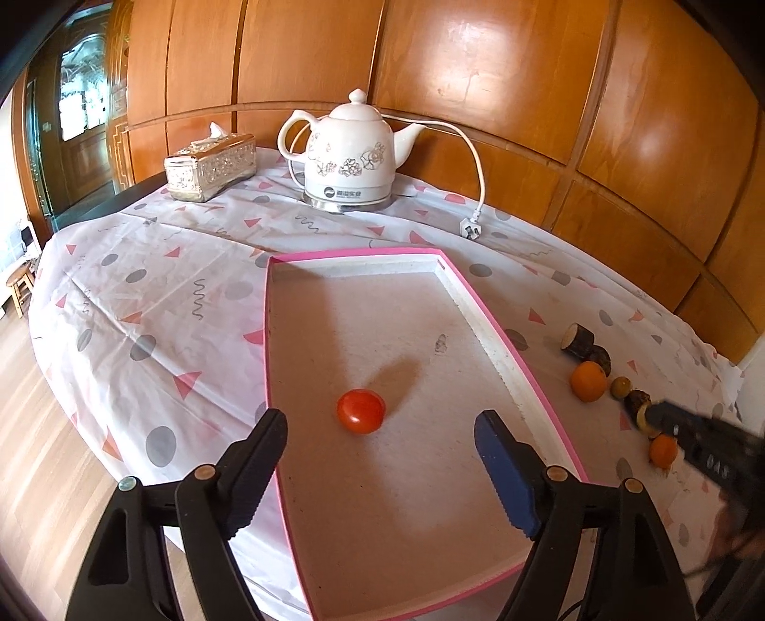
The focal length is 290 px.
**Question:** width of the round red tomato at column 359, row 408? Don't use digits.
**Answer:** Twenty-nine millimetres

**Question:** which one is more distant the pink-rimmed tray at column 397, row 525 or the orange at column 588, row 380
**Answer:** The orange

